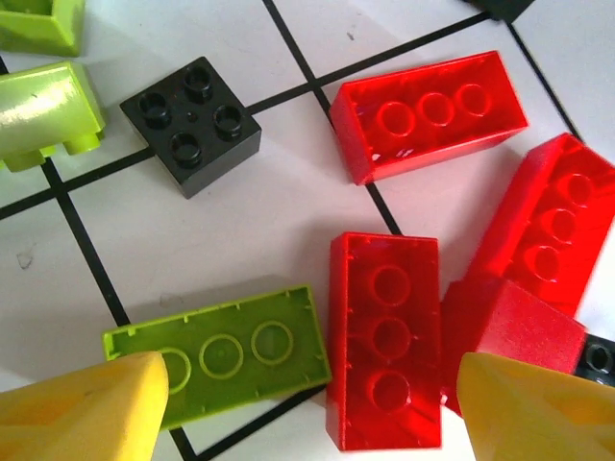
If this image were projected onto a thin translucent screen, which side of the upturned lime brick located at x=220, y=350 would the upturned red brick located at x=384, y=341 seem to be on, left or right, to someone standing beside the projector?
=> right
If a tool sweeps the upturned red brick located at x=384, y=341 rightward in the camera image, does the upturned red brick located at x=384, y=341 get closer to the black two-by-two brick located at x=189, y=125?
=> no
